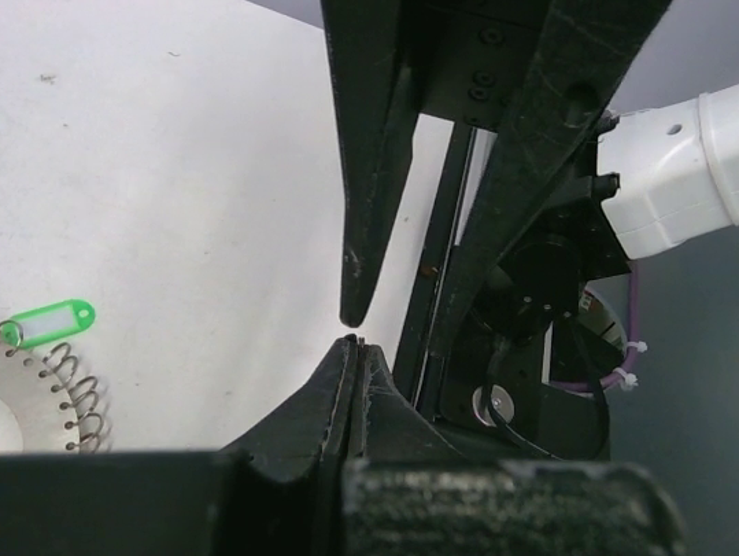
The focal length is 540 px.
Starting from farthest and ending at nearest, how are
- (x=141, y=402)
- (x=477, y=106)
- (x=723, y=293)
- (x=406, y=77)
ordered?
1. (x=723, y=293)
2. (x=141, y=402)
3. (x=477, y=106)
4. (x=406, y=77)

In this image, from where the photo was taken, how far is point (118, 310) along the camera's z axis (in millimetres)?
335

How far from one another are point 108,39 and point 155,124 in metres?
0.103

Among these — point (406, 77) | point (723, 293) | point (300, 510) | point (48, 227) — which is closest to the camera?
point (300, 510)

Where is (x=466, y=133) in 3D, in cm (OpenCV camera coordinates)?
(9.1, -13.4, 50.4)

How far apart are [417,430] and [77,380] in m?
0.285

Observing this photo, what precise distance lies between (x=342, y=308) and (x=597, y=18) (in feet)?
0.316

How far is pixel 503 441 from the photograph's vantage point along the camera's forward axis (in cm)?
34.5

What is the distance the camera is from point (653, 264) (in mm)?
470

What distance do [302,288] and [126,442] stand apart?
14.4cm

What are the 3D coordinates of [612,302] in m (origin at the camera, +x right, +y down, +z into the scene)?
(0.199, 0.020, 0.437)

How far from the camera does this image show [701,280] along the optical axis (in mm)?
474

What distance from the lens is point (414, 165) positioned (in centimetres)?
46.2

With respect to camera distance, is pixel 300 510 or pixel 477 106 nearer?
pixel 300 510

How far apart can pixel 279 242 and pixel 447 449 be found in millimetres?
323

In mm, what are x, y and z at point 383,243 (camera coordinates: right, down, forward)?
(4, -9, 151)

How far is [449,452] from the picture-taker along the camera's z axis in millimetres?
77

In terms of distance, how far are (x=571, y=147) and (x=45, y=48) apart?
0.461 m

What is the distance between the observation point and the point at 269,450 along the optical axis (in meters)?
0.077

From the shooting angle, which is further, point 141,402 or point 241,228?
point 241,228

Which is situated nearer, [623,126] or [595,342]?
[623,126]

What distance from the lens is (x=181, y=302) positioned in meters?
0.348

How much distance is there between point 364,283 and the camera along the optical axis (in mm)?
153
